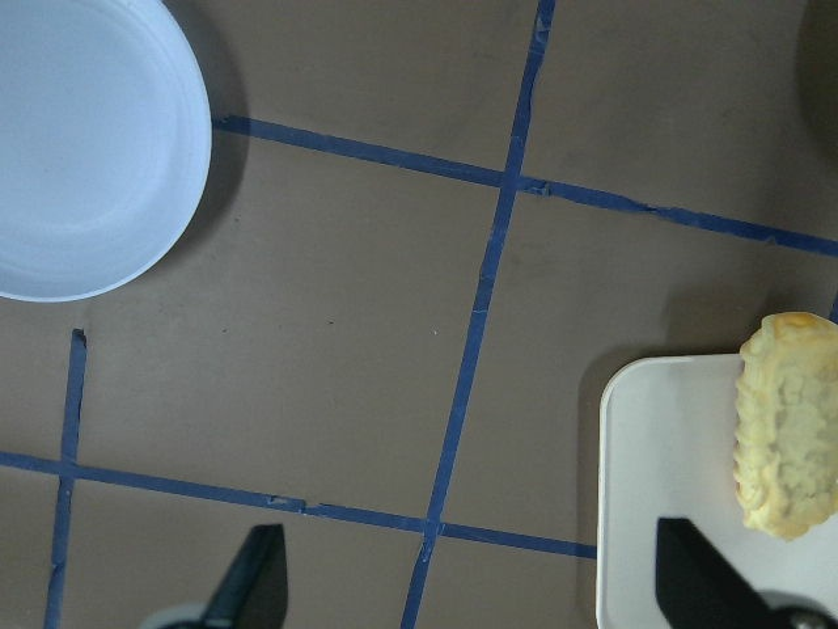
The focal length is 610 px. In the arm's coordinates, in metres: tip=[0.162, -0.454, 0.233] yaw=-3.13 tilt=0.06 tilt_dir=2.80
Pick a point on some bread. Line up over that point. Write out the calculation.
Bread: pixel (787, 400)
Going straight down, the gripper lands at: (421, 356)
Error right in the picture ≈ 0.215 m
Error up in the picture ≈ -0.024 m
Picture right, in the arm's axes = (cos(yaw), sin(yaw)) = (cos(-3.13), sin(-3.13)) = (-1.000, -0.012)
Picture up, in the arm's axes = (-sin(yaw), cos(yaw)) = (0.012, -1.000)
Move = error right × picture right + error up × picture up = 0.215 × (-1.000, -0.012) + (-0.024) × (0.012, -1.000) = (-0.215, 0.021) m
New position = tip + move = (0.162, -0.454) + (-0.215, 0.021) = (-0.053, -0.433) m
Distance to move = √((-0.215)² + 0.021²) = 0.216 m
Lined up to begin with (within 0.02 m)? 0.216 ≥ 0.02, so no
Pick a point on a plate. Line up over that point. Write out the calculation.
Plate: pixel (106, 127)
Going straight down, the gripper lands at: (421, 356)
Error right in the picture ≈ -0.185 m
Error up in the picture ≈ 0.146 m
Picture right, in the arm's axes = (cos(yaw), sin(yaw)) = (cos(-3.13), sin(-3.13)) = (-1.000, -0.012)
Picture up, in the arm's axes = (-sin(yaw), cos(yaw)) = (0.012, -1.000)
Move = error right × picture right + error up × picture up = -0.185 × (-1.000, -0.012) + 0.146 × (0.012, -1.000) = (0.187, -0.144) m
New position = tip + move = (0.162, -0.454) + (0.187, -0.144) = (0.349, -0.598) m
Distance to move = √(0.187² + (-0.144)²) = 0.236 m
Lined up to begin with (within 0.02 m)? 0.236 ≥ 0.02, so no
